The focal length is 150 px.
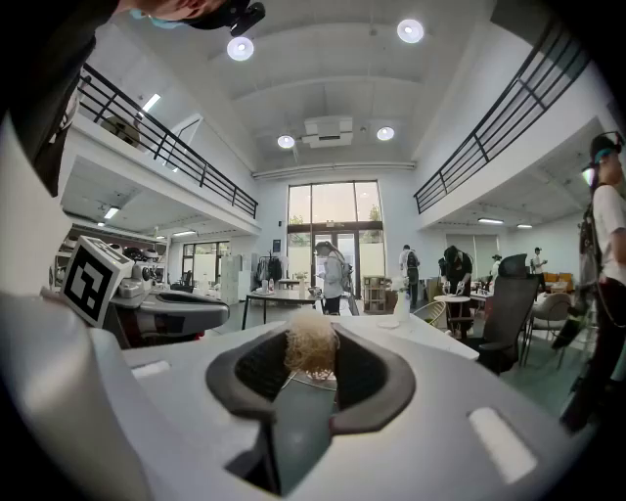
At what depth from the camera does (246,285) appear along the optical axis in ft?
14.938

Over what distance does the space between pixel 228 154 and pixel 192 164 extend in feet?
4.854

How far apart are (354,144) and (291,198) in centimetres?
304.1

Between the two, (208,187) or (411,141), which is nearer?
(208,187)

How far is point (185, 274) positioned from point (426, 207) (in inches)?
385.08

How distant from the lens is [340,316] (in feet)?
3.393

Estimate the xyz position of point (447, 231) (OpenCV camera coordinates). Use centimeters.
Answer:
(467.2, -66.1, 413.1)

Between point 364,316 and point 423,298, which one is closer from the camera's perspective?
point 364,316

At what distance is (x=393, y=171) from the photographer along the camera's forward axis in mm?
4710

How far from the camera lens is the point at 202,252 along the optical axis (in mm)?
5497

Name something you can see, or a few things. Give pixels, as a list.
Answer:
- scrubber (311,345)

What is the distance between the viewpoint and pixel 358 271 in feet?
15.593

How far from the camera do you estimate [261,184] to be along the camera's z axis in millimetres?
5412

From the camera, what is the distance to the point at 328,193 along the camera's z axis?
206.01 inches

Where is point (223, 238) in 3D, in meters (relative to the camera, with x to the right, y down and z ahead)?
(-3.631, -0.478, 5.352)

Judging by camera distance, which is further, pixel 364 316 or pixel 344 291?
pixel 344 291

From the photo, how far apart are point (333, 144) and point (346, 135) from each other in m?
0.552

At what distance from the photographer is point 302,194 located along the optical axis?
209.53 inches
